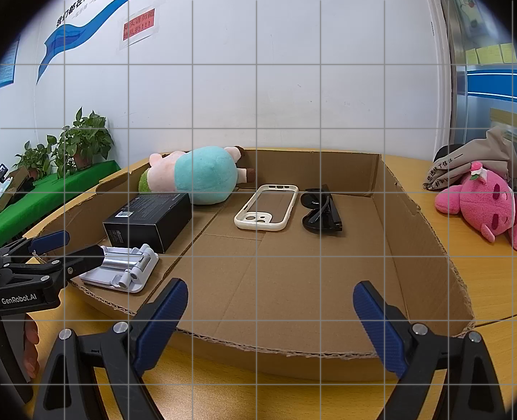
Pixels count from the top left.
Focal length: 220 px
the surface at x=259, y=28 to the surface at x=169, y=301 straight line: 95.8 centimeters.
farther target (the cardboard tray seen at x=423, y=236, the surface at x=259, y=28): The surface at x=259, y=28.
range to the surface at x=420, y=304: 14.3 centimeters.
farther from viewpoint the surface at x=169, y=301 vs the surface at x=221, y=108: The surface at x=221, y=108.
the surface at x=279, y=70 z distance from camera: 73.7 centimeters.
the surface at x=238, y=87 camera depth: 80.4 centimeters.
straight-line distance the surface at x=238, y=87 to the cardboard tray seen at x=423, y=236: 86.3 centimeters.
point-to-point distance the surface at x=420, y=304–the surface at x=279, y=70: 86.5 centimeters.
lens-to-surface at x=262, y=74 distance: 75.9 centimeters.
